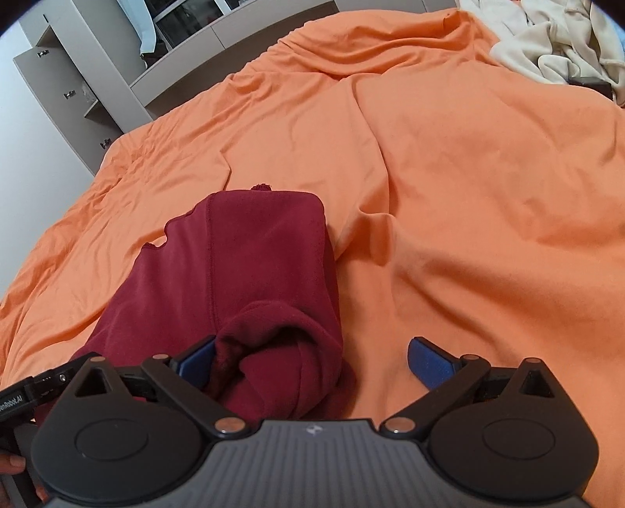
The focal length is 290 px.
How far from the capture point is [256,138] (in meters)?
0.476

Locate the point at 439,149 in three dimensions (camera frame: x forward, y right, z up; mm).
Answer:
(230, 113, 113)

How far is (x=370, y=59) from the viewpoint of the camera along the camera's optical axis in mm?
518

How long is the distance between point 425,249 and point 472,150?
0.135 metres

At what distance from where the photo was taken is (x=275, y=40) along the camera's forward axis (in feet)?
4.281

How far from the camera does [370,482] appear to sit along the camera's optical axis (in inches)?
1.58

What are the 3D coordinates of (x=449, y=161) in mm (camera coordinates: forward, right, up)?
(223, 117, 98)

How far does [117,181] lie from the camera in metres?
0.961

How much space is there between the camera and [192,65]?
1290 millimetres

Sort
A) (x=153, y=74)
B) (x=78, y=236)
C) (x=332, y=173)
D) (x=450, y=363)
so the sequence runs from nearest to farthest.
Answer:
(x=450, y=363)
(x=332, y=173)
(x=78, y=236)
(x=153, y=74)

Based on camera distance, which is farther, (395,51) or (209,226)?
(395,51)

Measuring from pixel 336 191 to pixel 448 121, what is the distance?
0.440 ft

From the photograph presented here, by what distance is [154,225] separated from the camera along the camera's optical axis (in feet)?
1.466

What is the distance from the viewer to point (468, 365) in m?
0.083

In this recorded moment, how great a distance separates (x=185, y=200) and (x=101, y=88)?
1.906 meters

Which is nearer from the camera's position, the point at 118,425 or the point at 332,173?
the point at 118,425

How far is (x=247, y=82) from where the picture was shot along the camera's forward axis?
669 mm

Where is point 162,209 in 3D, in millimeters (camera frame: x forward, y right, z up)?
(475, -284, 117)

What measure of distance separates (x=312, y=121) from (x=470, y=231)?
336 millimetres

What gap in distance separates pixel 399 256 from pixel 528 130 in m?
0.182

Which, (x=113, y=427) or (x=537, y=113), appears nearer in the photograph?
(x=113, y=427)

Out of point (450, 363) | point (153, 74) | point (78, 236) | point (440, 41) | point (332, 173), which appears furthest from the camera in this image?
point (153, 74)

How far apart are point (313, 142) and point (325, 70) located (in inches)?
14.86
